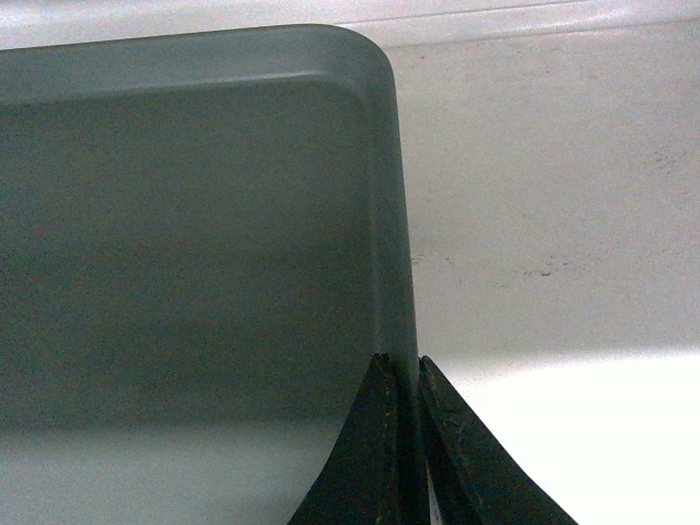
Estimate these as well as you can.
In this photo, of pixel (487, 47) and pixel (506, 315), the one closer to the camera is pixel (506, 315).
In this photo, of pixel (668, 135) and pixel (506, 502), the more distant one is pixel (668, 135).
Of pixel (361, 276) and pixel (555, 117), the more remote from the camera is pixel (555, 117).
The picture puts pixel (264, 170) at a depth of 0.138 m.
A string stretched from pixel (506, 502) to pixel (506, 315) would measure 0.128 m.
